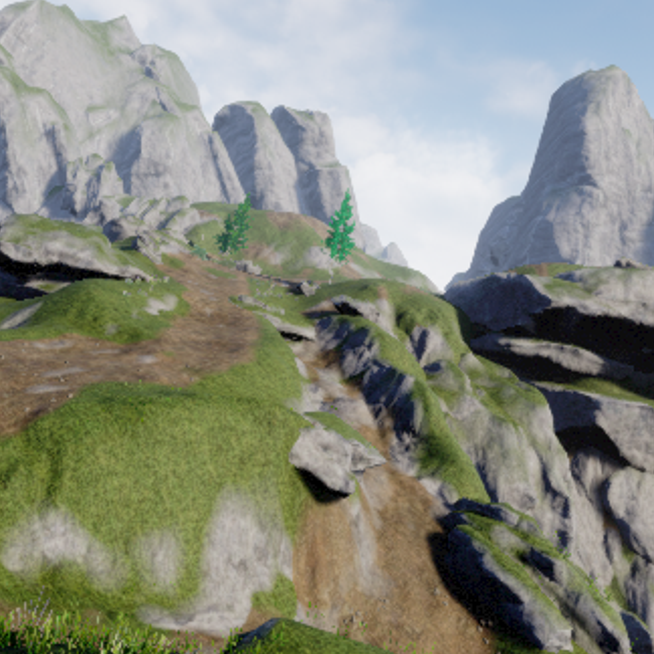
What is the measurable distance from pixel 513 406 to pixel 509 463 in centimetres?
679

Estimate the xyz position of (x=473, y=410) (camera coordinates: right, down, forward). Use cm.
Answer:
(1136, 646, 5501)

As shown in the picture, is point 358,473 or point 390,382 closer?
point 358,473

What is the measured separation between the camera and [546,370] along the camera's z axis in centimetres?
6697

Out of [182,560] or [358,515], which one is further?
[358,515]

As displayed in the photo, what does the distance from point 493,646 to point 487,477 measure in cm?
2265

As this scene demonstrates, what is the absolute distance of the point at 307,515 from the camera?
29627mm

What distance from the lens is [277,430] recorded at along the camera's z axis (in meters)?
29.6

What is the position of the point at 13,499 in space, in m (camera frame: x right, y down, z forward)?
(-11.19, 6.09, 22.49)

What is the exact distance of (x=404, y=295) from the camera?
225 feet

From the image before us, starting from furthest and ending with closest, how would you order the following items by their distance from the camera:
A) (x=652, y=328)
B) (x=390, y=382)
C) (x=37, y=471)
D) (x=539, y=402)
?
(x=652, y=328)
(x=539, y=402)
(x=390, y=382)
(x=37, y=471)

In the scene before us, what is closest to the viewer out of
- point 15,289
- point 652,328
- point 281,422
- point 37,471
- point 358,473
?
point 37,471

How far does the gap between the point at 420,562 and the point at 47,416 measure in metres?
18.6

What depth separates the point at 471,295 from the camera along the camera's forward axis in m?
72.0

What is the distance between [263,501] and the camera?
28255mm

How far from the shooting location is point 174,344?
128ft

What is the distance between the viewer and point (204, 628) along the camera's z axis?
23130 mm

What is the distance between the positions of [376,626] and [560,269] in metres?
57.7

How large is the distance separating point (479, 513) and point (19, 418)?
23.1m

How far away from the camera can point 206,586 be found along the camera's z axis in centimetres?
2495

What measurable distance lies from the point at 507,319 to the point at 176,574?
48.5 metres

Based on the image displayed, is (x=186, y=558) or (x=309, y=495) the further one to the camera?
(x=309, y=495)

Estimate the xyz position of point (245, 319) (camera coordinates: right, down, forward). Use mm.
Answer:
(-6390, -626, 48816)
